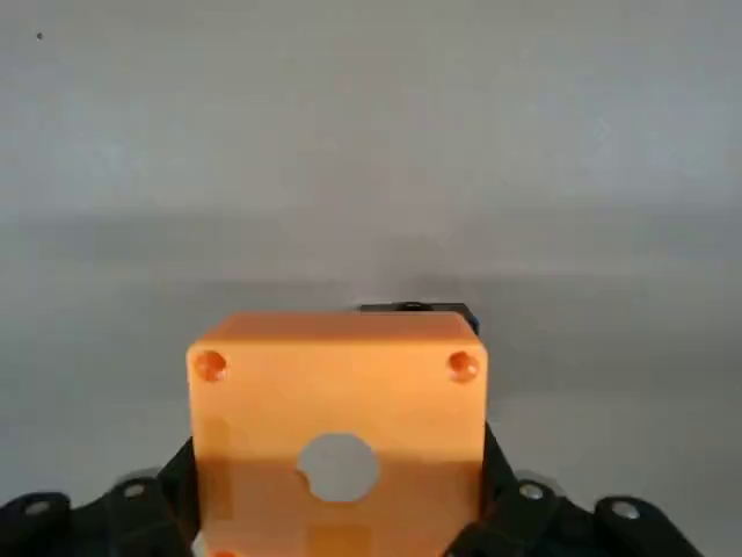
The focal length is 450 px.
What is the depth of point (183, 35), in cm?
25.5
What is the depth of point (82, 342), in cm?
29.7
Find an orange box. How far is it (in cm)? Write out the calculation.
Position in the image: (276, 380)
Endpoints: (193, 434), (484, 434)
Apparent size = 484 - 193 = 291 px
Actual size ~ 7.6 cm
Distance from the camera = focal length * actual size / apparent size = 450 * 7.6 / 291 = 11.8 cm
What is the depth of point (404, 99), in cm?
26.1
